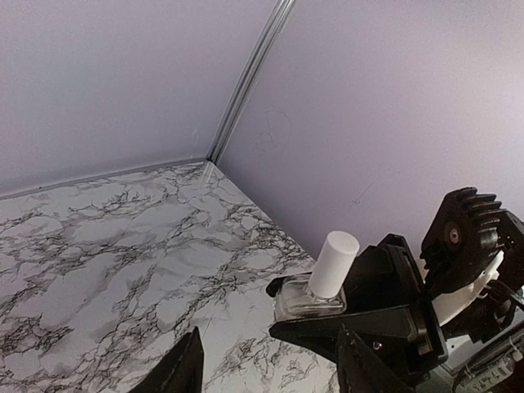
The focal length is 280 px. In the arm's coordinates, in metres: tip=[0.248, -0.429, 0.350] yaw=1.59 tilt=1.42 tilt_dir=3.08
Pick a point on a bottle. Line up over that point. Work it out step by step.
Bottle: at (306, 295)
Spot straight below the gripper: below the image
Offset right in the image ≈ 0.026 m
Offset up in the image ≈ 0.039 m
Image right, in the arm's axes = (cos(yaw), sin(yaw)) = (cos(1.59), sin(1.59)) = (-0.019, 1.000)
Image up, in the arm's axes = (-sin(yaw), cos(yaw)) = (-1.000, -0.019)
Move = offset right × image right + offset up × image up = 0.026 × (-0.019, 1.000) + 0.039 × (-1.000, -0.019) = (-0.039, 0.025) m
Target = tip + move = (0.248, -0.429) + (-0.039, 0.025) = (0.209, -0.404) m
Length of the move = √((-0.039)² + 0.025²) = 0.046 m
Lined up before the move (within 0.02 m)? 0.046 ≥ 0.02, so no
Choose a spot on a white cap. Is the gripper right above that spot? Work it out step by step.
White cap: at (341, 247)
Spot straight below the gripper: below the image
Offset right in the image ≈ 0.021 m
Offset up in the image ≈ 0.038 m
Image right, in the arm's axes = (cos(yaw), sin(yaw)) = (cos(1.59), sin(1.59)) = (-0.019, 1.000)
Image up, in the arm's axes = (-sin(yaw), cos(yaw)) = (-1.000, -0.019)
Move = offset right × image right + offset up × image up = 0.021 × (-0.019, 1.000) + 0.038 × (-1.000, -0.019) = (-0.038, 0.020) m
Target = tip + move = (0.248, -0.429) + (-0.038, 0.020) = (0.210, -0.409) m
Length of the move = √((-0.038)² + 0.020²) = 0.043 m
Lined up (within 0.02 m)? 0.043 ≥ 0.02, so no
